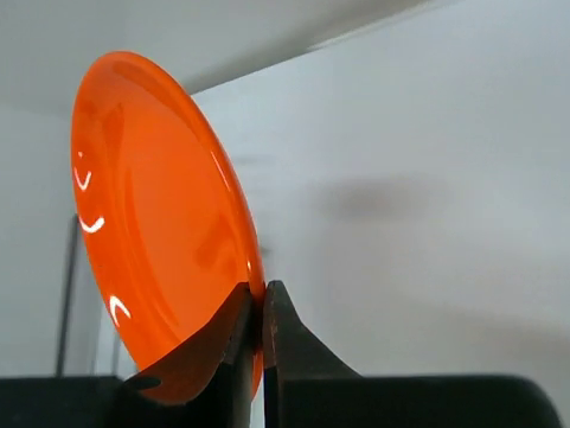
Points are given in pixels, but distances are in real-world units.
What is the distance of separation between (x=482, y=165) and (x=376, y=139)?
9.3cm

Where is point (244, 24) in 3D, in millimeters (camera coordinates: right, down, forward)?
(-36, -169, 422)

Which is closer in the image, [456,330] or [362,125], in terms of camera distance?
[456,330]

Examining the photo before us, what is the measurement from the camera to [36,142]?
29.18 inches

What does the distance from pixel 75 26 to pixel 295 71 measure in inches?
9.15

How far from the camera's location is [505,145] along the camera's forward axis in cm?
28.8

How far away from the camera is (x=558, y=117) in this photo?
0.27 meters

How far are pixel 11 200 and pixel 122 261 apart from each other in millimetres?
613

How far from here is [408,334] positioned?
31.9 centimetres

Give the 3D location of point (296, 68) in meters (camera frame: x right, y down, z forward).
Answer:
(0.011, -0.141, 0.460)

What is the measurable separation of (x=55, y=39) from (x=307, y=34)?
0.974 feet

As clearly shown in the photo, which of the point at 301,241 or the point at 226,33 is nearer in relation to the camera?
the point at 301,241

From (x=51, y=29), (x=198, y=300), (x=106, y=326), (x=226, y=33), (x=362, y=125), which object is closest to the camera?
(x=198, y=300)

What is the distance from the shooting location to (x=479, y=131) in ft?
0.99

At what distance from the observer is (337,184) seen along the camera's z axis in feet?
1.29

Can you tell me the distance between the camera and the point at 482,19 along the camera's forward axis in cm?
31.3

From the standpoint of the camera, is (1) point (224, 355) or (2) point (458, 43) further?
(2) point (458, 43)

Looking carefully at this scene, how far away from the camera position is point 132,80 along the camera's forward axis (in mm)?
176

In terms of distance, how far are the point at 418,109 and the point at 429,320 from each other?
150mm

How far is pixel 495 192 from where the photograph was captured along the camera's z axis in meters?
0.29

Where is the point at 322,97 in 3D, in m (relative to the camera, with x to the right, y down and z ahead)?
(0.034, -0.104, 0.423)

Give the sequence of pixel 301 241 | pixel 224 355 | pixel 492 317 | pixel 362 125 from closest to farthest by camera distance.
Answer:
pixel 224 355 → pixel 492 317 → pixel 362 125 → pixel 301 241

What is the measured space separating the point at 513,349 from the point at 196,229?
0.20 m
